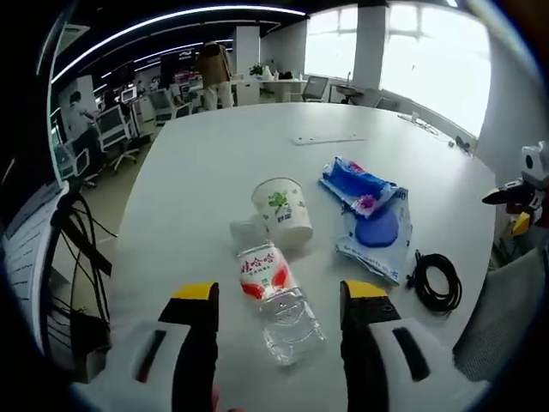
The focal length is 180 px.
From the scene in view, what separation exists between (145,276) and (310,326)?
0.218m

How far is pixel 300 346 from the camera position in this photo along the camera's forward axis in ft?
0.469

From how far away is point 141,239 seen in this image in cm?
22.7

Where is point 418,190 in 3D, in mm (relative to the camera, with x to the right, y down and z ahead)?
(345, -35, 355)

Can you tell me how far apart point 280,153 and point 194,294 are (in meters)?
0.396

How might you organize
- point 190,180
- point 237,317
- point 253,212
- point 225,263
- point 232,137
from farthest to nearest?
1. point 232,137
2. point 190,180
3. point 253,212
4. point 225,263
5. point 237,317

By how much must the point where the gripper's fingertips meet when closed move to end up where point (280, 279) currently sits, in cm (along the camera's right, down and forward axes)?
(0.3, 1.5, 2.4)

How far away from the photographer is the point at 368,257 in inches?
8.18

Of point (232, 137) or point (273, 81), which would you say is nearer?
point (232, 137)

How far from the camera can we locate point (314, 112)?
78.6cm

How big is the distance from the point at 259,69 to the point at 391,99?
2.380 meters

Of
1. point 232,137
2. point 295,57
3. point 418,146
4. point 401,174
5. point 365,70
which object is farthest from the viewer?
point 295,57

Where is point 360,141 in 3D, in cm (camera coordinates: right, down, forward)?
(27.5, -21.5, 54.9)

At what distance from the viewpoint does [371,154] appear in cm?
47.2

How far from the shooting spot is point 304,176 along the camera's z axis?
36.6 centimetres

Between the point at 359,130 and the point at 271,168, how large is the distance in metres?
0.472

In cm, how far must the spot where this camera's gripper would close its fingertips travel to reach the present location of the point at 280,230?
8.1

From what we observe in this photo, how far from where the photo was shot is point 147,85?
10.563 ft

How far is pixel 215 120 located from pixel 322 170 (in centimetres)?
54.5

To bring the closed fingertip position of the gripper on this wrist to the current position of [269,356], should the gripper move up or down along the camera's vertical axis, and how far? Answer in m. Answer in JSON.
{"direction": "down", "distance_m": 0.103}

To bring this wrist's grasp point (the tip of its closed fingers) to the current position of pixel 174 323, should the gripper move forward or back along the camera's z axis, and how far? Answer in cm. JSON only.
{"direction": "back", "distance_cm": 6.1}

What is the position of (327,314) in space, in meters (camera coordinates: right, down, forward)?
(0.053, 0.123, 0.170)

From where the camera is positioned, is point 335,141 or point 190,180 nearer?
point 190,180

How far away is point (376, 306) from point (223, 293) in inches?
6.74

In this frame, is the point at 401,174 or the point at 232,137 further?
the point at 232,137

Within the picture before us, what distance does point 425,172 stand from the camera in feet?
1.399

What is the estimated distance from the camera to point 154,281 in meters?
0.181
